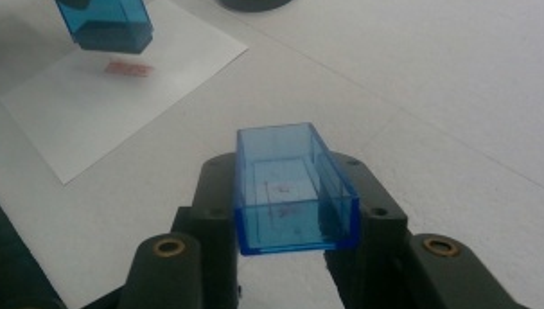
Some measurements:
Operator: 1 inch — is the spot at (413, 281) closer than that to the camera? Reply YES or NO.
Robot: NO
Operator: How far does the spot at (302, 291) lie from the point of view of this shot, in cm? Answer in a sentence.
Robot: The camera sees the spot at (302, 291) at a depth of 17.5 centimeters.
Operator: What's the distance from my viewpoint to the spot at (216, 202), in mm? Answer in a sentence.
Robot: The spot at (216, 202) is at a depth of 82 millimeters.
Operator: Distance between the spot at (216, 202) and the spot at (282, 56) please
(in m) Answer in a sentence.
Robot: The distance of the spot at (216, 202) from the spot at (282, 56) is about 0.196 meters.
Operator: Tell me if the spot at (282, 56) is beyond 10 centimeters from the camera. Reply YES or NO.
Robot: YES
